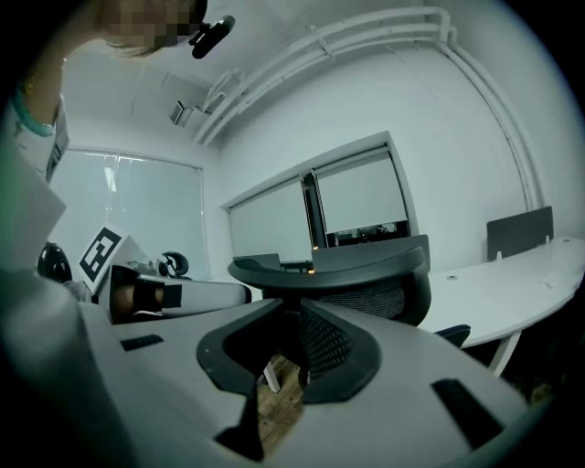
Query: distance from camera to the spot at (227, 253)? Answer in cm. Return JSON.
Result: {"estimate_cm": 185.0}
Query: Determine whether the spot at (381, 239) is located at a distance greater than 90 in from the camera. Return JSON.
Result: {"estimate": false}
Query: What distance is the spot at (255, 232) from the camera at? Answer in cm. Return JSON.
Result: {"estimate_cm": 166.1}
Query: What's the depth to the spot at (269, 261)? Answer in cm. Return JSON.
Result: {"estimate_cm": 127.7}
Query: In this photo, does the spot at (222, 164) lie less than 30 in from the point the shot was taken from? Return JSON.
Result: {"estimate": false}
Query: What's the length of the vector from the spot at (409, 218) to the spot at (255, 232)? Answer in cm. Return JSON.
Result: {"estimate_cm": 155.6}
